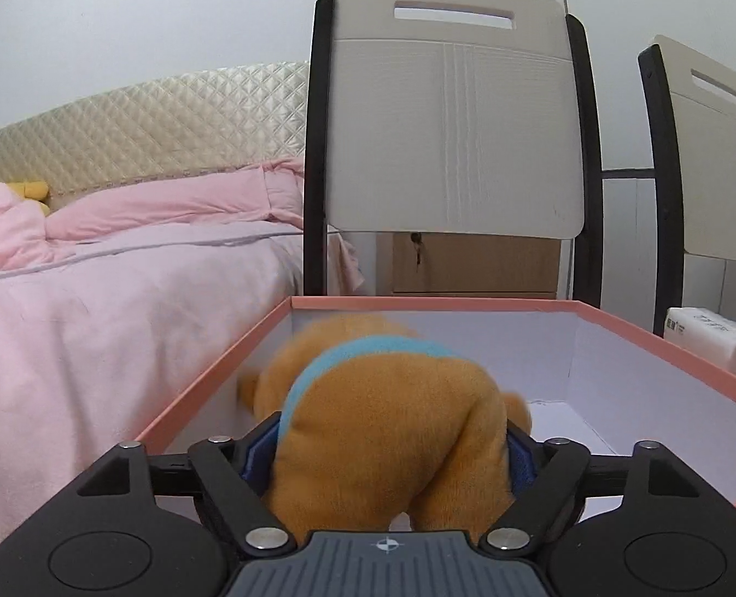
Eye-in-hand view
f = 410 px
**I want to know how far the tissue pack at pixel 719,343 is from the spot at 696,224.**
10.8 inches or so.

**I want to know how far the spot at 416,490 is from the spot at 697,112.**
25.0 inches or so.

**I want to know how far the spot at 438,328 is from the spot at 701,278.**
29.0 inches or so.

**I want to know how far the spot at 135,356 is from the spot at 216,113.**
45.2 inches or so.

